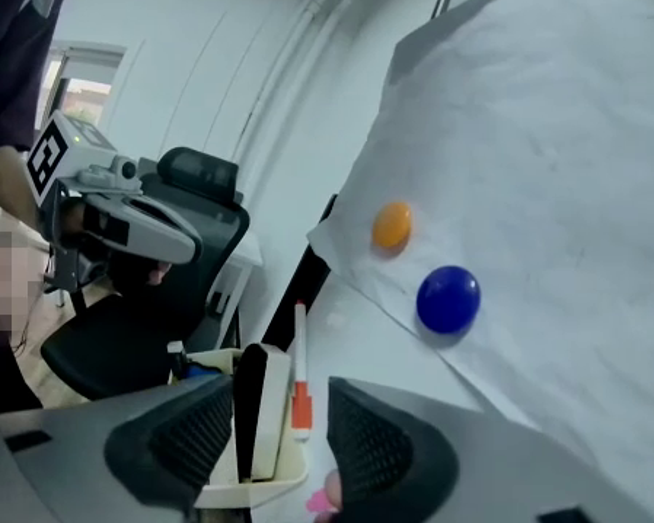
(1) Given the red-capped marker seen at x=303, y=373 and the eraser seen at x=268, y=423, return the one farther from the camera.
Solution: I think the red-capped marker.
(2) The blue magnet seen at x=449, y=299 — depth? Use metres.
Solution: Depth: 0.089 metres.
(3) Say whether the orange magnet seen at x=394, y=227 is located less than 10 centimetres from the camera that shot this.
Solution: no
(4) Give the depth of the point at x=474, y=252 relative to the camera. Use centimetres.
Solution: Around 9.1 centimetres.
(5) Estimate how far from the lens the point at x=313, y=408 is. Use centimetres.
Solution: Close to 14.6 centimetres.
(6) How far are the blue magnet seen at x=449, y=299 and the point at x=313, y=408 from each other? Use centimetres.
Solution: Best guess: 12.5 centimetres.
